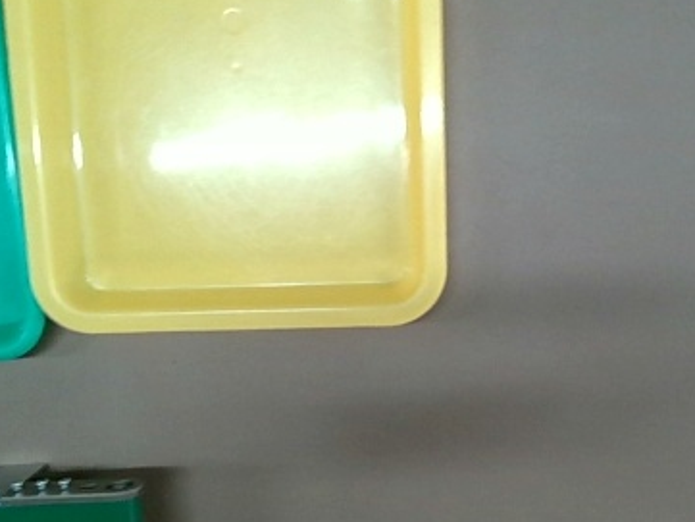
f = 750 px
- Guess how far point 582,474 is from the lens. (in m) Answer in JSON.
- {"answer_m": 0.506}
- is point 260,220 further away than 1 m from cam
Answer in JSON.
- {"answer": false}
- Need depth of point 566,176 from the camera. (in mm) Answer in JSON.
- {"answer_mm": 492}
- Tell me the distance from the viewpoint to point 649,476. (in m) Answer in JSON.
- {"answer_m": 0.503}
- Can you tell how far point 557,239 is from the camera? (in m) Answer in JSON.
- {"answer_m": 0.495}
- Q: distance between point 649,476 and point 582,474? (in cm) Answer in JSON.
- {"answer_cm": 4.9}
